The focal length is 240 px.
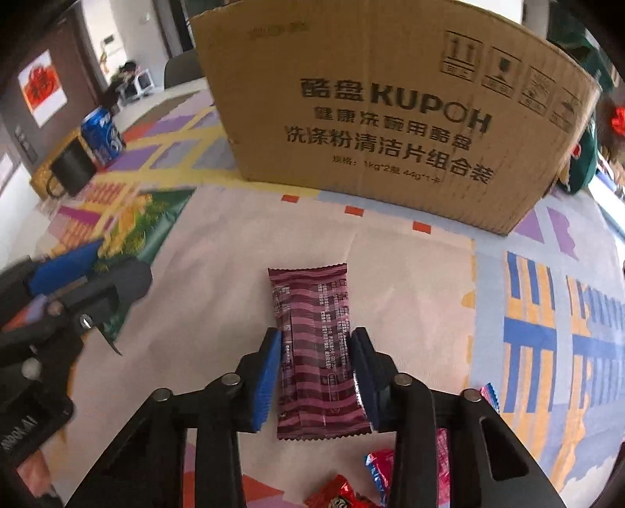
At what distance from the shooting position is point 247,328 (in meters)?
0.14

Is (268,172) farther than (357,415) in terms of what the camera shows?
Yes

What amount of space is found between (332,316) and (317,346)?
0.059ft

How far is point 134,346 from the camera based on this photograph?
0.431 feet

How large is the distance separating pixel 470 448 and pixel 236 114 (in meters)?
0.20

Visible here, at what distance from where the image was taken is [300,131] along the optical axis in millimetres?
135

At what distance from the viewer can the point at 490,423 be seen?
1.92 inches

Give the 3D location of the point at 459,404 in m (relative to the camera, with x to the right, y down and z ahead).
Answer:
(0.049, 0.047, 0.062)

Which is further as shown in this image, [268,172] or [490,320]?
[268,172]

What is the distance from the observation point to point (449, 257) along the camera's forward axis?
0.482 feet

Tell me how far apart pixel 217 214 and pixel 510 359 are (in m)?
0.24

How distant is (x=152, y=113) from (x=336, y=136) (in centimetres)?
59.0

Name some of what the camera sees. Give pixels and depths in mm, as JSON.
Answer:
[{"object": "maroon striped snack bar", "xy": [318, 352], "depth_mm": 115}, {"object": "open cardboard box", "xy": [391, 117], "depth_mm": 107}]

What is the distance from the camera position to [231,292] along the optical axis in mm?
147

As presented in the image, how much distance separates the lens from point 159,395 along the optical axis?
0.06 metres

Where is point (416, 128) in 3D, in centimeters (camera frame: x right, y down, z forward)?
(5.5, -7.6, 10.7)

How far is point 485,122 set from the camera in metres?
0.08
